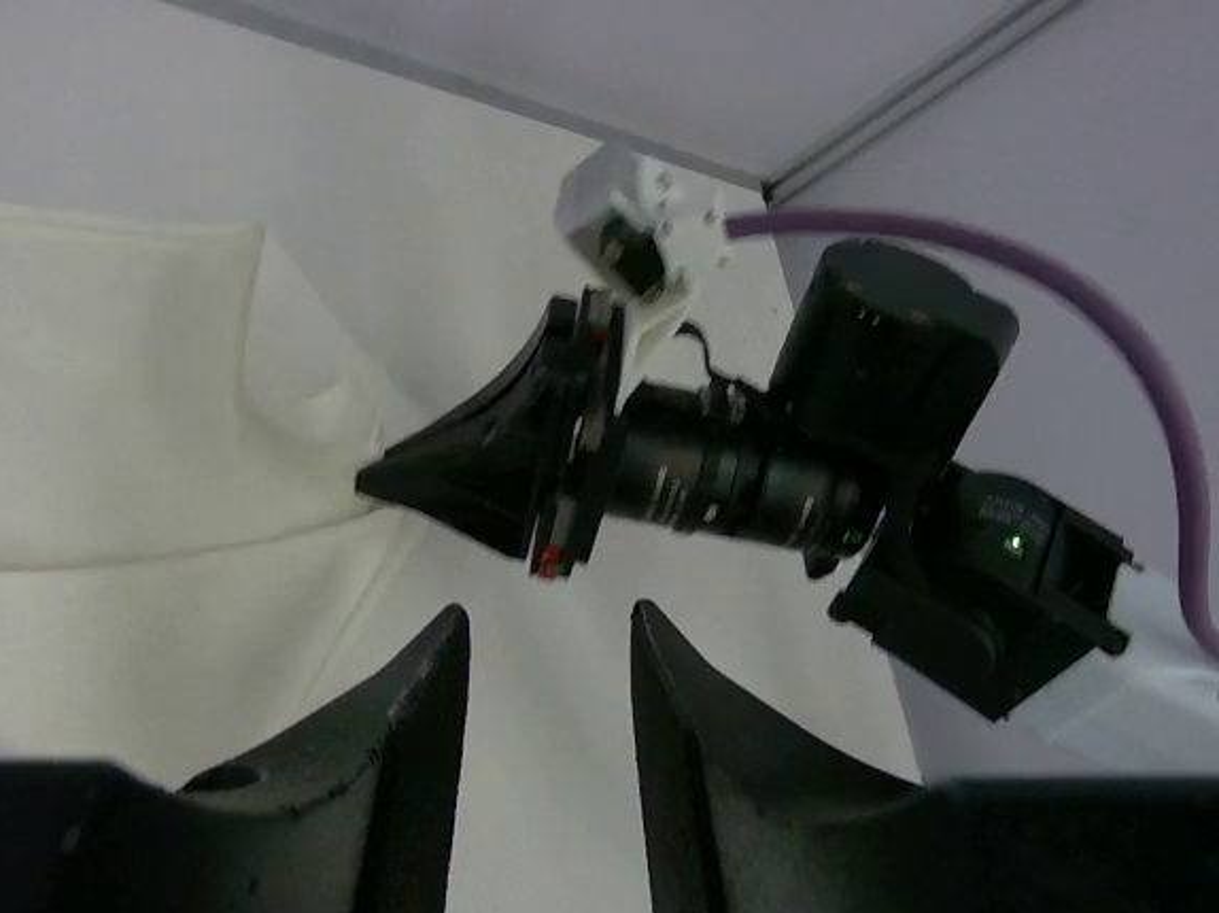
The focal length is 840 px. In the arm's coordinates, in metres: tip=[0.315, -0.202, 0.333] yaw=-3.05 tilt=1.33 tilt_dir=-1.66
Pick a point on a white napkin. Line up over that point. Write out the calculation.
White napkin: at (122, 550)
Where the gripper would land: (142, 764)
Offset right in the picture ≈ -0.027 m
Offset up in the picture ≈ 0.100 m
Picture right, in the arm's axes = (cos(yaw), sin(yaw)) = (cos(-3.05), sin(-3.05)) = (-0.996, -0.091)
Picture up, in the arm's axes = (-sin(yaw), cos(yaw)) = (0.091, -0.996)
Move = offset right × picture right + offset up × picture up = -0.027 × (-0.996, -0.091) + 0.100 × (0.091, -0.996) = (0.036, -0.097) m
Goal = tip + move = (0.315, -0.202) + (0.036, -0.097) = (0.351, -0.299) m
Length of the move = √(0.036² + (-0.097)²) = 0.103 m
Lined up before moving (within 0.02 m)? 0.103 ≥ 0.02, so no
